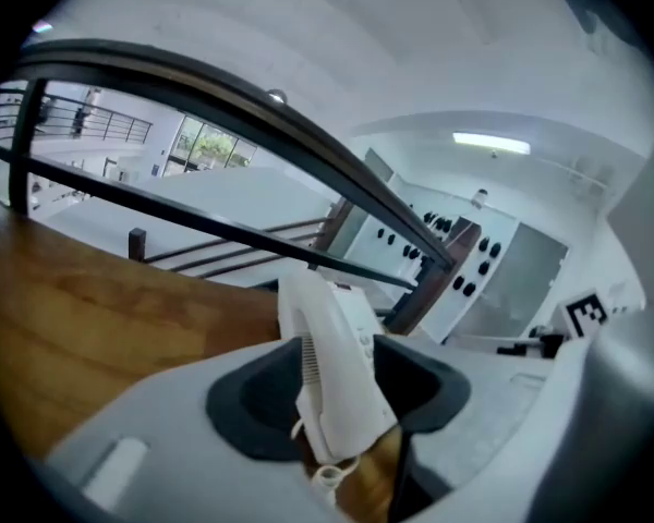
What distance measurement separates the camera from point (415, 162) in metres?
3.382

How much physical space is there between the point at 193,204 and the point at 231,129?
1.622 meters

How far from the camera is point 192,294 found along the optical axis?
19.8 cm

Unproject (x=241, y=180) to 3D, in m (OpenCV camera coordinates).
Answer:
(-0.867, -0.815, 1.453)

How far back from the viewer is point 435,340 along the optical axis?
2.385 metres

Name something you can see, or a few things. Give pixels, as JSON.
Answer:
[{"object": "handset", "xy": [331, 372]}]

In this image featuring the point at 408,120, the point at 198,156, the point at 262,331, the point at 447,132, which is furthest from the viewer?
the point at 198,156

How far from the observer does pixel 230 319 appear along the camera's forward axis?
7.98 inches

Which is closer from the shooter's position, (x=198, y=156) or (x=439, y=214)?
(x=439, y=214)

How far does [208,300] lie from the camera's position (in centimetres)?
20.9

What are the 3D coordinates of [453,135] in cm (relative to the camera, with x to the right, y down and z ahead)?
(211.4, -211.5, 189.0)

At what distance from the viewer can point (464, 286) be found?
2.248 m

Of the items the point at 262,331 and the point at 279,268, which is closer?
the point at 262,331

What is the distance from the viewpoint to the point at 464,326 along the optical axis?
2.112 meters

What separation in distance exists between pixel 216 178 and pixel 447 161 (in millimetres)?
4213

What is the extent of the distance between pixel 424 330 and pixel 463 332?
0.687m

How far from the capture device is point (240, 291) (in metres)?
0.262

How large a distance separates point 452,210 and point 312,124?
3568 mm
